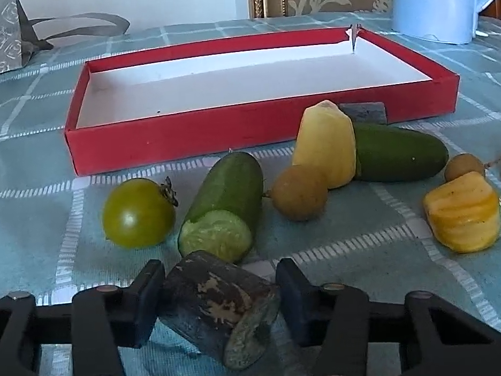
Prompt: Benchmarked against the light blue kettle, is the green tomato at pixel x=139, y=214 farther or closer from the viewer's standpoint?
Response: closer

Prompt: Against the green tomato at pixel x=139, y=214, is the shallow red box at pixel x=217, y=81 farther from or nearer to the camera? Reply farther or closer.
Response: farther

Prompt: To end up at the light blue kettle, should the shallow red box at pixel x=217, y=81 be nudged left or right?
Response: right

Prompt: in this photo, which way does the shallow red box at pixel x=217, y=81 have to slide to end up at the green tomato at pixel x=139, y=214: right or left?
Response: left

